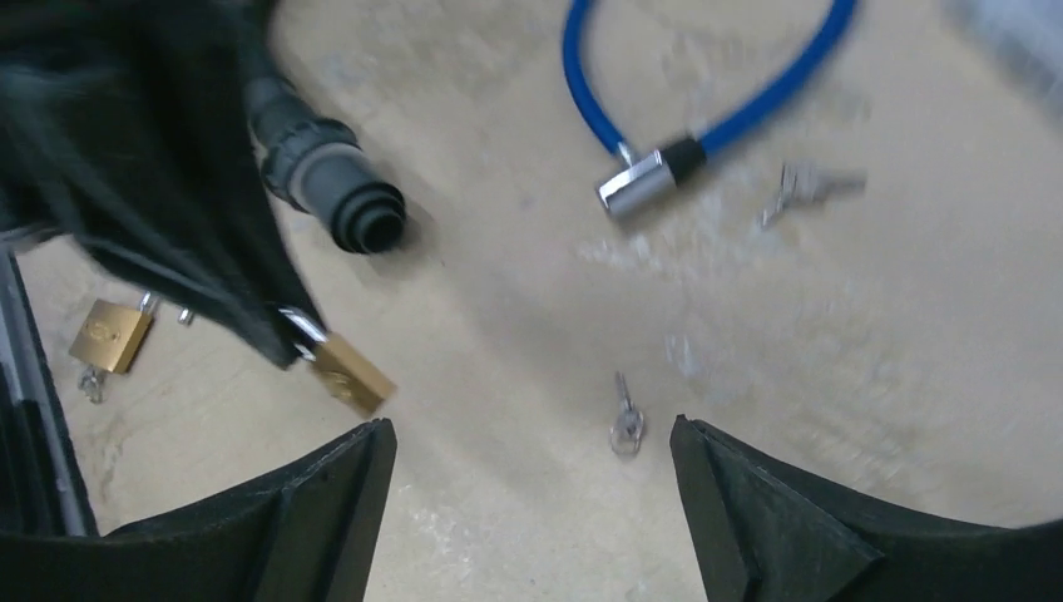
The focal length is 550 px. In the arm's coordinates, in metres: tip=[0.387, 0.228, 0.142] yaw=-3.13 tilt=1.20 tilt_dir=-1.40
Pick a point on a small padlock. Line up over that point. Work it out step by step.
Small padlock: pixel (108, 339)
Going straight down, the gripper lands at: (640, 491)
Offset right in the image ≈ -0.412 m
Offset up in the image ≈ 0.132 m
Image right, in the arm's axes = (cos(yaw), sin(yaw)) = (cos(-3.13), sin(-3.13)) = (-1.000, -0.012)
Image up, in the arm's axes = (-sin(yaw), cos(yaw)) = (0.012, -1.000)
Move = offset right × image right + offset up × image up = -0.412 × (-1.000, -0.012) + 0.132 × (0.012, -1.000) = (0.414, -0.127) m
Target = tip + move = (0.387, 0.228) + (0.414, -0.127) = (0.801, 0.101) m
Distance to move = √(0.414² + (-0.127)²) = 0.433 m
Lined up already (within 0.02 m)? 0.433 ≥ 0.02, so no
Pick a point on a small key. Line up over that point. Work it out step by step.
Small key: pixel (810, 184)
Going straight down, the gripper lands at: (640, 491)
Offset right in the image ≈ 0.103 m
Offset up in the image ≈ 0.142 m
Image right, in the arm's axes = (cos(yaw), sin(yaw)) = (cos(-3.13), sin(-3.13)) = (-1.000, -0.012)
Image up, in the arm's axes = (-sin(yaw), cos(yaw)) = (0.012, -1.000)
Move = offset right × image right + offset up × image up = 0.103 × (-1.000, -0.012) + 0.142 × (0.012, -1.000) = (-0.101, -0.143) m
Target = tip + move = (0.387, 0.228) + (-0.101, -0.143) = (0.286, 0.085) m
Distance to move = √((-0.101)² + (-0.143)²) = 0.175 m
Lined up already (within 0.02 m)? 0.175 ≥ 0.02, so no
